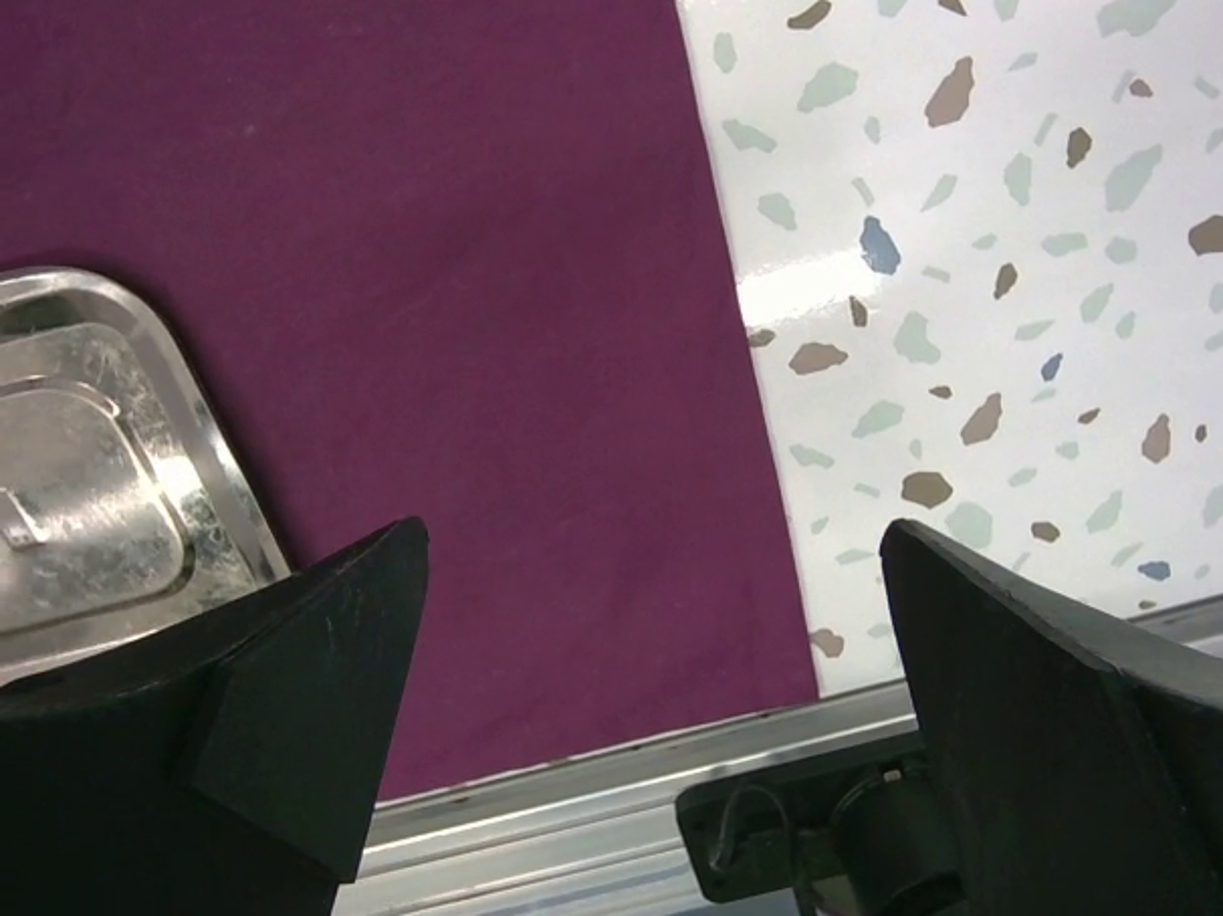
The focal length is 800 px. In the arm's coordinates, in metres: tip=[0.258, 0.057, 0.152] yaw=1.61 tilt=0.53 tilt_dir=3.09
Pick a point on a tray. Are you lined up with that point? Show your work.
Tray: at (132, 523)
Going straight down, the gripper lands at: (637, 357)
Gap right in the picture ≈ -0.189 m
Gap up in the picture ≈ -0.061 m
Picture right, in the arm's axes = (cos(yaw), sin(yaw)) = (cos(1.61), sin(1.61)) = (-0.039, 0.999)
Picture up, in the arm's axes = (-sin(yaw), cos(yaw)) = (-0.999, -0.039)
Move = gap right · picture right + gap up · picture up = -0.189 · (-0.039, 0.999) + (-0.061) · (-0.999, -0.039) = (0.068, -0.186) m
Target = tip + move = (0.258, 0.057) + (0.068, -0.186) = (0.326, -0.129) m
Distance to move = √(0.068² + (-0.186)²) = 0.198 m
Lined up (within 0.02 m)? 0.198 ≥ 0.02, so no
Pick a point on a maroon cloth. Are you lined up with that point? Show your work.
Maroon cloth: at (400, 180)
Going straight down, the gripper lands at: (637, 357)
Gap right in the picture ≈ -0.076 m
Gap up in the picture ≈ 0.060 m
Picture right, in the arm's axes = (cos(yaw), sin(yaw)) = (cos(1.61), sin(1.61)) = (-0.039, 0.999)
Picture up, in the arm's axes = (-sin(yaw), cos(yaw)) = (-0.999, -0.039)
Move = gap right · picture right + gap up · picture up = -0.076 · (-0.039, 0.999) + 0.060 · (-0.999, -0.039) = (-0.057, -0.078) m
Target = tip + move = (0.258, 0.057) + (-0.057, -0.078) = (0.201, -0.021) m
Distance to move = √((-0.057)² + (-0.078)²) = 0.097 m
Lined up (within 0.02 m)? 0.097 ≥ 0.02, so no
